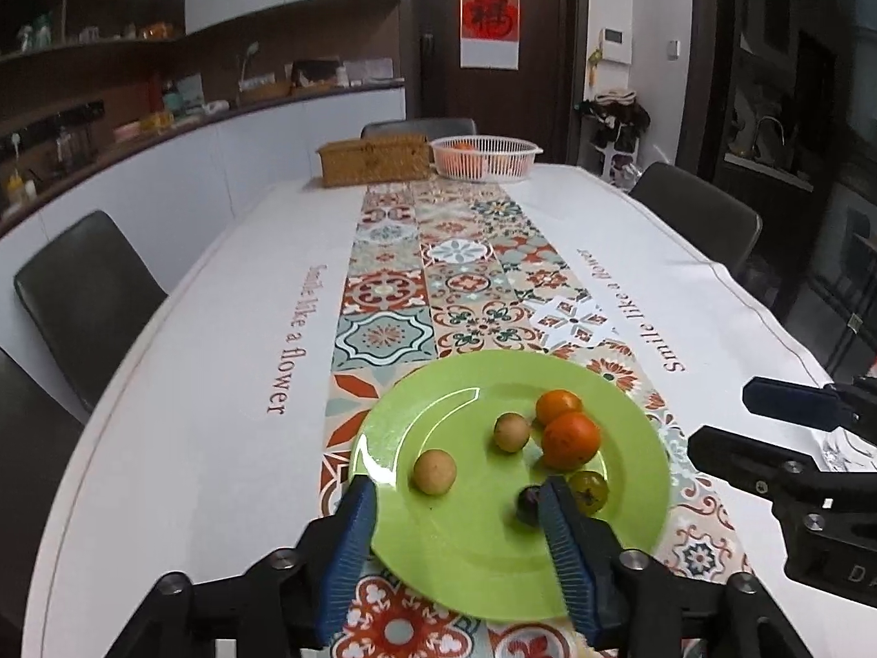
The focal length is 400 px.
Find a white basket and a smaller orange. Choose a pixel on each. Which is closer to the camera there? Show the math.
White basket: at (486, 158), depth ~ 78.2 cm
Smaller orange: at (554, 403), depth ~ 27.7 cm
Depths: 27.7 < 78.2
Closer: smaller orange
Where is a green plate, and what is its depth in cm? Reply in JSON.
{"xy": [461, 549], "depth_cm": 22.1}
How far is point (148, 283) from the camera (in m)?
0.773
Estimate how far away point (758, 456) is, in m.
0.104
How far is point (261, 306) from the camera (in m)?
0.432
